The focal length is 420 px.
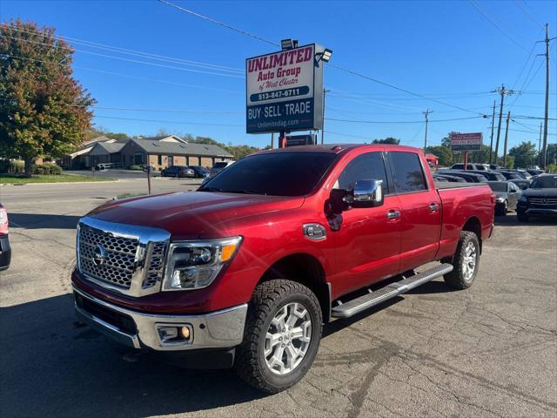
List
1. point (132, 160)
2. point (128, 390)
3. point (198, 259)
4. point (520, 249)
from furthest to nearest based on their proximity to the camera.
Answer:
point (132, 160) > point (520, 249) > point (128, 390) > point (198, 259)

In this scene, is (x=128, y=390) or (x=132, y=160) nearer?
(x=128, y=390)

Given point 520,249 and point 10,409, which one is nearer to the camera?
point 10,409

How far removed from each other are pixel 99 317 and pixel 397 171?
3.49 metres

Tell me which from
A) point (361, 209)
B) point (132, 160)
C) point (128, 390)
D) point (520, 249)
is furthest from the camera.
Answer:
point (132, 160)

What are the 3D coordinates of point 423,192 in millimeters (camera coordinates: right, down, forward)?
(1785, -209, 5195)

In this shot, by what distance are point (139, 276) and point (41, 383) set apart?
148 cm

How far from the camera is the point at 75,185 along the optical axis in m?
31.4

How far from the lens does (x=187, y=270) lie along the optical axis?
9.36 feet

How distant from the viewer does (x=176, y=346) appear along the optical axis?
112 inches

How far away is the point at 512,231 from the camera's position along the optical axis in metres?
13.0

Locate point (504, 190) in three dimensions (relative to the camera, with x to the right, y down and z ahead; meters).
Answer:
(9.16, -0.76, 17.11)

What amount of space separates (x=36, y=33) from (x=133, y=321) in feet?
136

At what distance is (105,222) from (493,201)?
605 centimetres

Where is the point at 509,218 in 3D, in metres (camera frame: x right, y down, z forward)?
(9.11, 0.36, 16.62)

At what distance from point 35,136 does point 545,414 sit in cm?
3778

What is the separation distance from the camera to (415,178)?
17.2 ft

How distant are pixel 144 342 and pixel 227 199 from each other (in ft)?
4.36

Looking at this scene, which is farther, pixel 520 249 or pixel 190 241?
pixel 520 249

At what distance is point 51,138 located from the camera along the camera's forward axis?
1356 inches

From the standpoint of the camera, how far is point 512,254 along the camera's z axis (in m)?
9.19

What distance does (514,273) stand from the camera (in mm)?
7445

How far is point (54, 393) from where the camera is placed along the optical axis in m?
3.32
